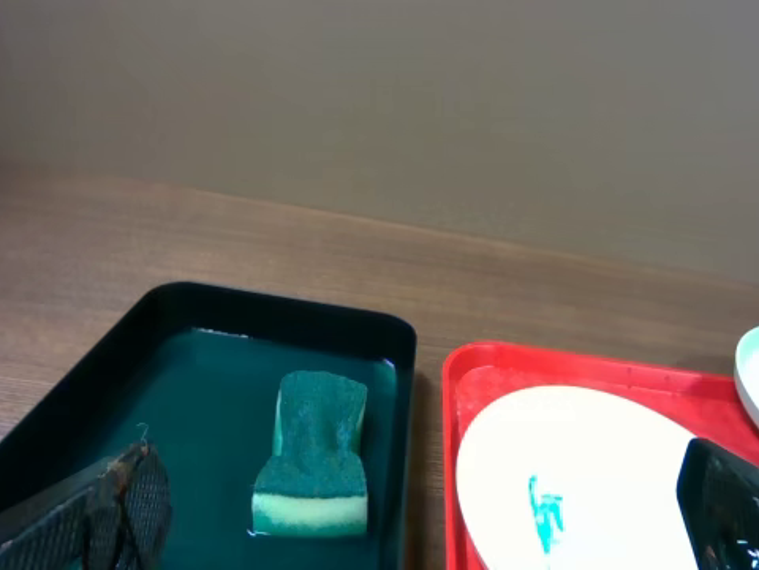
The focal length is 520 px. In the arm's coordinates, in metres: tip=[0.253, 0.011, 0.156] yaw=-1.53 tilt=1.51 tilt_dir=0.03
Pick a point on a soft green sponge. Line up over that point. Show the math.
Soft green sponge: at (309, 499)
Going straight down, the gripper lands: below the picture
Offset right in the picture ≈ -0.031 m
Offset up in the picture ≈ 0.095 m
Picture right, in the arm's axes = (cos(yaw), sin(yaw)) = (cos(-1.53), sin(-1.53)) = (0.041, -0.999)
Picture up, in the arm's axes = (-sin(yaw), cos(yaw)) = (0.999, 0.041)
Move = offset right × picture right + offset up × picture up = -0.031 × (0.041, -0.999) + 0.095 × (0.999, 0.041) = (0.094, 0.035) m
Goal = tip + move = (0.253, 0.011) + (0.094, 0.035) = (0.347, 0.046) m
Length of the move = √(0.094² + 0.035²) = 0.100 m
Lined up to begin with (within 0.02 m)? 0.100 ≥ 0.02, so no
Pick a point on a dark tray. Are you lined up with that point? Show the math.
Dark tray: at (182, 371)
Going straight down, the gripper lands: below the picture
Offset right in the picture ≈ -0.133 m
Offset up in the picture ≈ 0.200 m
Picture right, in the arm's axes = (cos(yaw), sin(yaw)) = (cos(-1.53), sin(-1.53)) = (0.041, -0.999)
Picture up, in the arm's axes = (-sin(yaw), cos(yaw)) = (0.999, 0.041)
Move = offset right × picture right + offset up × picture up = -0.133 × (0.041, -0.999) + 0.200 × (0.999, 0.041) = (0.194, 0.141) m
Goal = tip + move = (0.253, 0.011) + (0.194, 0.141) = (0.447, 0.152) m
Length of the move = √(0.194² + 0.141²) = 0.240 m
Lined up (within 0.02 m)? 0.240 ≥ 0.02, so no
